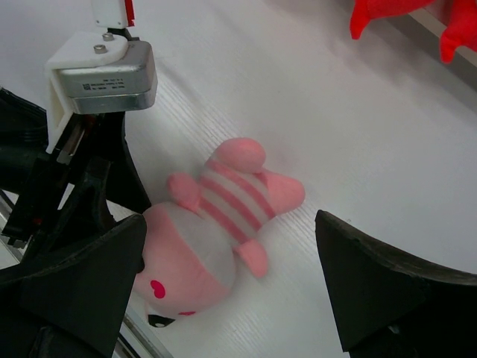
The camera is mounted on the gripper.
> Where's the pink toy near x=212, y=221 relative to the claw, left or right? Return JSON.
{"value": "left"}
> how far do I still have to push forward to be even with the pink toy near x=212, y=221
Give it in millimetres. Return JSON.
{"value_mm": 61}
